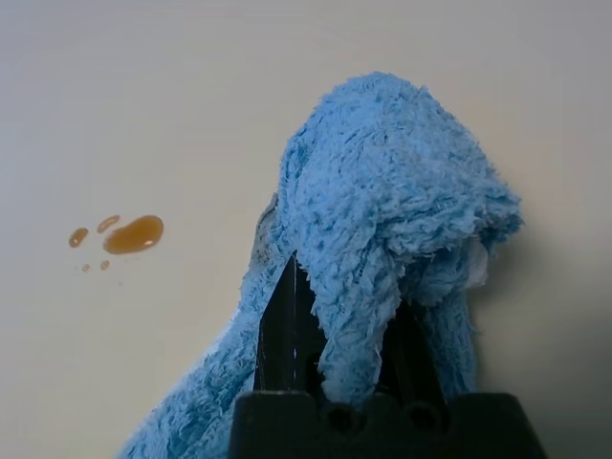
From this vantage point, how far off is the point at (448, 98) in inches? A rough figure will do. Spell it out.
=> seven inches
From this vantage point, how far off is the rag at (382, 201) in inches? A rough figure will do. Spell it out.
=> three inches
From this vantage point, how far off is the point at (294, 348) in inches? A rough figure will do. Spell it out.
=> three inches
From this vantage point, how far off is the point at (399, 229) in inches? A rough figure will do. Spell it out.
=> three inches
